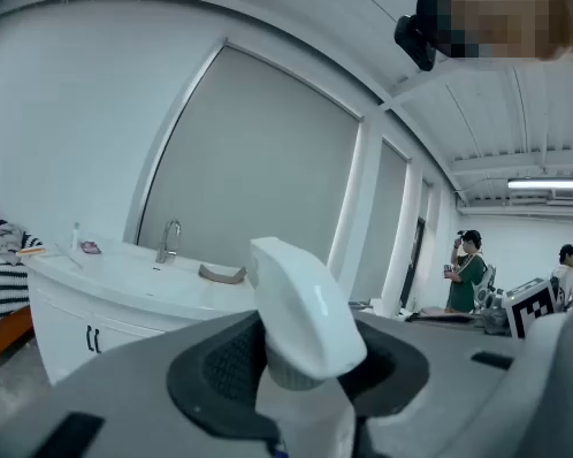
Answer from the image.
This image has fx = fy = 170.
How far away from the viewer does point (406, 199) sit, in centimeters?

204.3 cm.

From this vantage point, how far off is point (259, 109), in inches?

49.0 in.

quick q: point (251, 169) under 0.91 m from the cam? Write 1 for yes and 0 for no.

0

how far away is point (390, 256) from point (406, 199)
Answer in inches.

32.0 in.

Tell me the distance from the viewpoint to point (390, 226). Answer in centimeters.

198.7 cm.

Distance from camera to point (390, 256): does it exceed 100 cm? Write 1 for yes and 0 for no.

1

